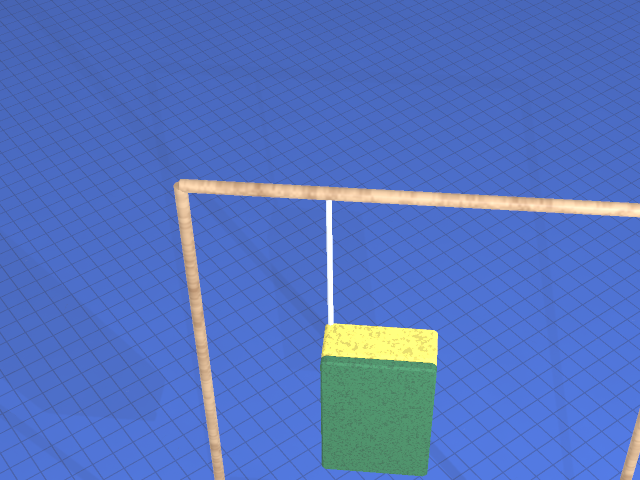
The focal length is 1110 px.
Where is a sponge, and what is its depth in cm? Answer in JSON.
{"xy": [377, 398], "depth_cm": 56.8}
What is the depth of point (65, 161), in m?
1.12
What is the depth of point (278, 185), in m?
0.51
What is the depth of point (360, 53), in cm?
125.2
